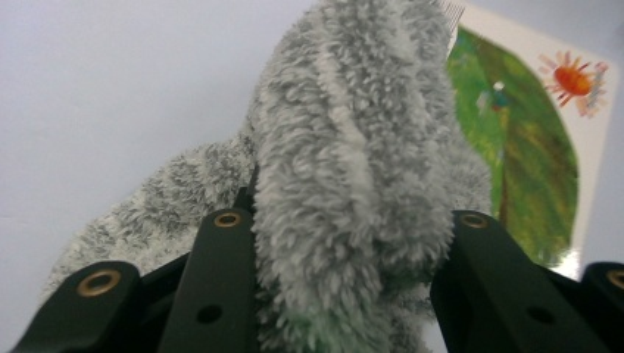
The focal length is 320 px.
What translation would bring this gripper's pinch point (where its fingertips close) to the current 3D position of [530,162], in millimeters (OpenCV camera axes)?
(112, -10, 66)

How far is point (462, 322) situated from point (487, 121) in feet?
0.512

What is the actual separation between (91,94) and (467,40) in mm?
247

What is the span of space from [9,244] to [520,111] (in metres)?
0.294

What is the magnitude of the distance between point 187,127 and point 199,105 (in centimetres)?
1.7

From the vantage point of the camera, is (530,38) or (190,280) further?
(530,38)

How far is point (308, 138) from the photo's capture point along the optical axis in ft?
0.247

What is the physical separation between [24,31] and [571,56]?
0.374 m

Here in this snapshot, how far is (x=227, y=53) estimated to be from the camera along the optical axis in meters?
0.213

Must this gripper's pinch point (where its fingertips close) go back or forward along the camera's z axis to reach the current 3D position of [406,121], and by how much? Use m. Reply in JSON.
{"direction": "back", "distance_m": 0.036}

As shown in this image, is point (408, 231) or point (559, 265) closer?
point (408, 231)

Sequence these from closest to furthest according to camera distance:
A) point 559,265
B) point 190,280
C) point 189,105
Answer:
point 190,280 → point 559,265 → point 189,105

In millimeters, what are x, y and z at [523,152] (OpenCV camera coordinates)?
(120, -14, 180)

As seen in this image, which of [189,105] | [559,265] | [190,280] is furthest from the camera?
[189,105]

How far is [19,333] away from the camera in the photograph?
150 millimetres

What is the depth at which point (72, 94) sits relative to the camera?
198 millimetres

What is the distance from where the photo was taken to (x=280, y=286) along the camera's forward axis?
6.5 cm

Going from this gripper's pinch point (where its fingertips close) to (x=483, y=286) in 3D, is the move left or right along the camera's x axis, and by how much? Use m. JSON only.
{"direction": "right", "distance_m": 0.021}

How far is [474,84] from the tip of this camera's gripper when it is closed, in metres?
0.138

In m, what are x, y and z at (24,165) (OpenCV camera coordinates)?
(-0.164, -0.006, 0.180)

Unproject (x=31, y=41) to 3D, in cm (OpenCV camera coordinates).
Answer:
(-18.8, -9.1, 21.3)

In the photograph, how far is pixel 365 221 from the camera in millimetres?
67

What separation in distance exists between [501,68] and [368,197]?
0.193 metres

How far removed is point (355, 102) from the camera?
0.249 ft

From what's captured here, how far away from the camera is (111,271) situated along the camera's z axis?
0.063m

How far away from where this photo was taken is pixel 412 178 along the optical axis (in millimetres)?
71

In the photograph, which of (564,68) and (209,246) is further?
(564,68)
